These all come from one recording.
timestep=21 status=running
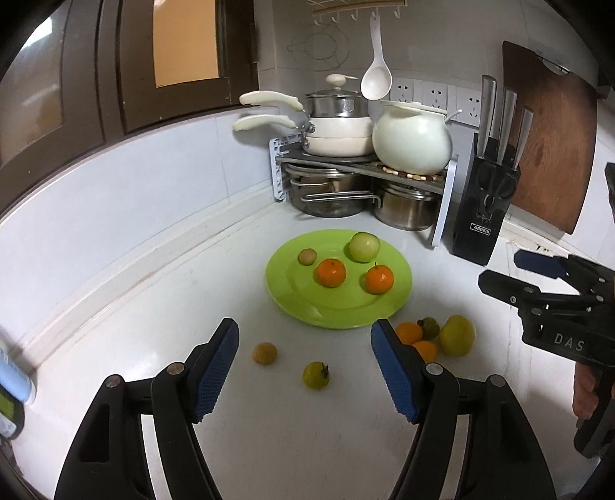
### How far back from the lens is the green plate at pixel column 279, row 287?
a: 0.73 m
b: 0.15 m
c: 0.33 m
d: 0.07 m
c

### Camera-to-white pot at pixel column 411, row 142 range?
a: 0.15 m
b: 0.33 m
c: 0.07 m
b

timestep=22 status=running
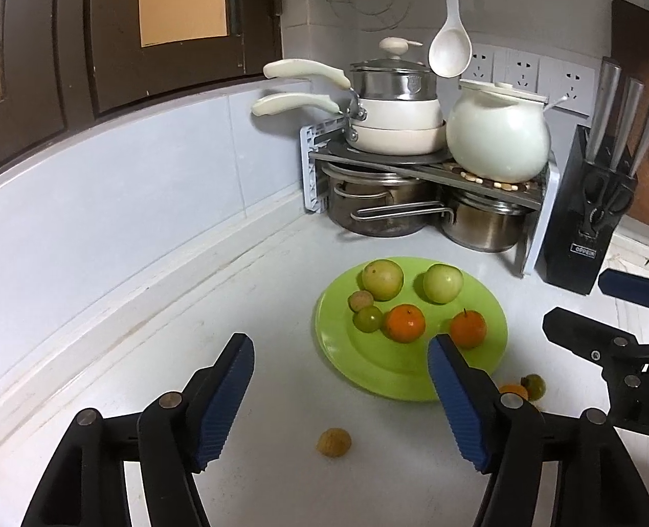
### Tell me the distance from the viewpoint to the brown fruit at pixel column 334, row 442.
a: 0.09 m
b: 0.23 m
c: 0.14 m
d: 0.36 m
b

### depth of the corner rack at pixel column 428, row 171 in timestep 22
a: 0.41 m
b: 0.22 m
a

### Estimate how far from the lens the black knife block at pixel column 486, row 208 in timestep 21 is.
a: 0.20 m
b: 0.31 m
b

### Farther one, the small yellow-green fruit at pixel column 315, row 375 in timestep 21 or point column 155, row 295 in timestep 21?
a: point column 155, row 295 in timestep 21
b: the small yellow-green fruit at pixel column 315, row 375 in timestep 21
a

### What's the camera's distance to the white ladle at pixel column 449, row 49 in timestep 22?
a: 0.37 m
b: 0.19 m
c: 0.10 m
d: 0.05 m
a

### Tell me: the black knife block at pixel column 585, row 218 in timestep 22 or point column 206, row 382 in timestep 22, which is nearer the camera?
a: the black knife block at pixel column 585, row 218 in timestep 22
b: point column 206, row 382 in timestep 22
b

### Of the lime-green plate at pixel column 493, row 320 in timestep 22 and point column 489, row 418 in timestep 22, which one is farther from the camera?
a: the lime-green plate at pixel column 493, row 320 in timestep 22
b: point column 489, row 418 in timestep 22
a

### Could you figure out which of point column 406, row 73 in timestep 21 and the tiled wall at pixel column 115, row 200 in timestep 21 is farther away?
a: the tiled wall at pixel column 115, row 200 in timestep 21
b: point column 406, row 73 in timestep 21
b

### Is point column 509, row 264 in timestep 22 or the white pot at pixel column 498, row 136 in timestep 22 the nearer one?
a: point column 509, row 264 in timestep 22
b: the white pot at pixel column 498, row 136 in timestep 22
b

